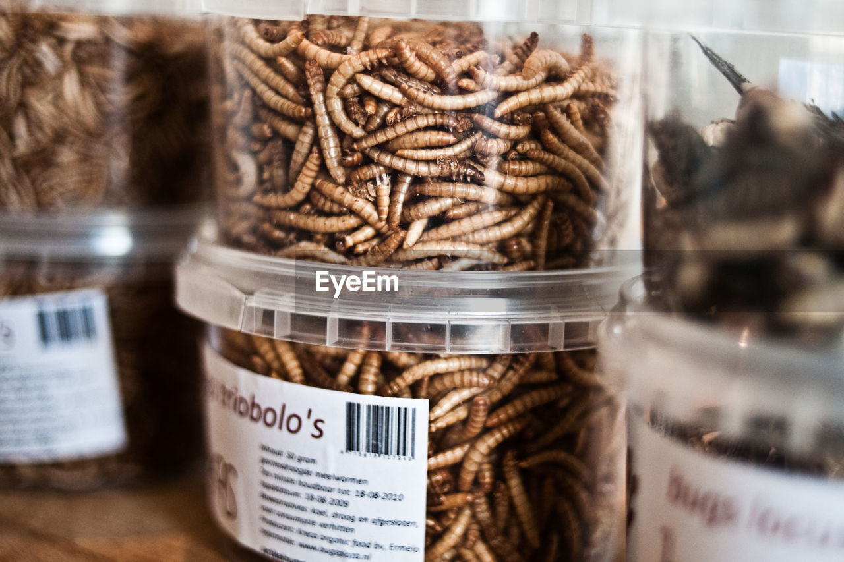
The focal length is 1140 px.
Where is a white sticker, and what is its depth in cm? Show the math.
Location: (316, 468)
Edges: (206, 418), (424, 516)
Apparent size = √((424 - 206)² + (516 - 418)²) = 239 px
Actual size ≈ 5.4 cm
Distance = focal length · actual size / apparent size = 1140 · 5.4 / 239 = 25.8 cm
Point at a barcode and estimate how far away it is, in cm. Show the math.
Location: (380, 429)
Edges: (346, 423), (415, 436)
Apparent size = √((415 - 346)² + (436 - 423)²) = 70 px
Actual size ≈ 1.6 cm
Distance = focal length · actual size / apparent size = 1140 · 1.6 / 70 = 26.1 cm
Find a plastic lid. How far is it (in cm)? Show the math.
Location: (395, 309)
Edges: (177, 292), (605, 312)
Apparent size = √((605 - 177)² + (312 - 292)²) = 428 px
Actual size ≈ 9.6 cm
Distance = focal length · actual size / apparent size = 1140 · 9.6 / 428 = 25.6 cm
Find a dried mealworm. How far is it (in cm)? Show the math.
Location: (324, 122)
Edges: (309, 60), (338, 182)
Apparent size = √((338 - 309)² + (182 - 60)²) = 125 px
Actual size ≈ 2.8 cm
Distance = focal length · actual size / apparent size = 1140 · 2.8 / 125 = 25.5 cm
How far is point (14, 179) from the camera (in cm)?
31.8
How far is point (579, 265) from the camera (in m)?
0.264
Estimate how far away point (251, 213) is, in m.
0.273
